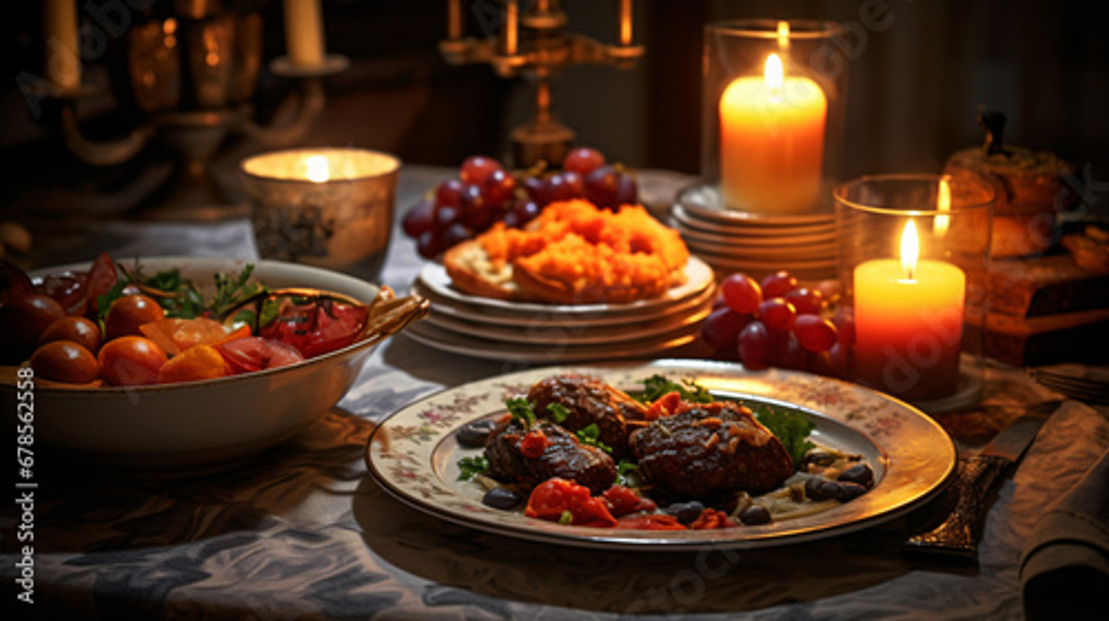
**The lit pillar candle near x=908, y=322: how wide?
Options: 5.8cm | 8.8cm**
5.8cm

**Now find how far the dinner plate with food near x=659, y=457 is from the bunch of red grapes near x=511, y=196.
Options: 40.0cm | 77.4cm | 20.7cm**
40.0cm

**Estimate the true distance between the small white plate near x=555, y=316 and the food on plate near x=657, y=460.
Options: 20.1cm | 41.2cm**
20.1cm

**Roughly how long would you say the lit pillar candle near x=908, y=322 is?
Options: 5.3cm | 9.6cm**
9.6cm

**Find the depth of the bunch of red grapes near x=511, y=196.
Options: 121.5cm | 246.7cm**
121.5cm

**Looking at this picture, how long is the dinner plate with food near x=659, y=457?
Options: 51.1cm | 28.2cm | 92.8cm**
28.2cm

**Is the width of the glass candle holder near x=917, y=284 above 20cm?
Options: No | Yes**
No

